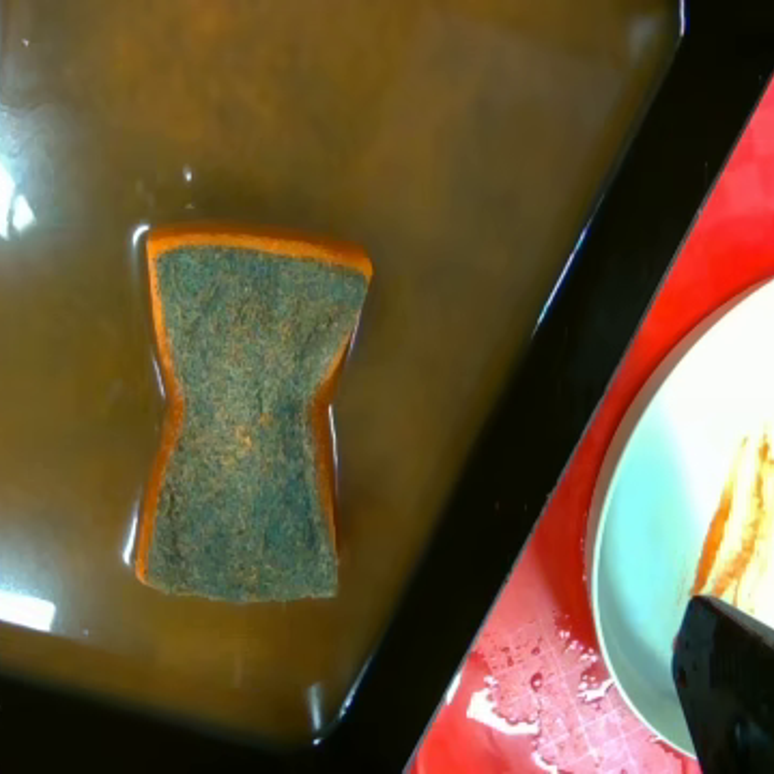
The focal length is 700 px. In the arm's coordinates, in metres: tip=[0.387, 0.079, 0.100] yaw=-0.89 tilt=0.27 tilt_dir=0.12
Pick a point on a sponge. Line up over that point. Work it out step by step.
Sponge: pixel (248, 420)
Spot straight below the gripper: (281, 451)
Offset right in the picture ~ -0.008 m
Offset up in the picture ~ 0.009 m
Picture right, in the arm's axes = (cos(yaw), sin(yaw)) = (cos(-0.89), sin(-0.89)) = (0.629, -0.777)
Picture up, in the arm's axes = (-sin(yaw), cos(yaw)) = (0.777, 0.629)
Move = offset right * picture right + offset up * picture up = -0.008 * (0.629, -0.777) + 0.009 * (0.777, 0.629) = (0.002, 0.012) m
New position = tip + move = (0.387, 0.079) + (0.002, 0.012) = (0.389, 0.091) m
Distance to move = sqrt(0.002**2 + 0.012**2) = 0.012 m
Lined up before the move (within 0.02 m)? 0.012 < 0.02, so yes
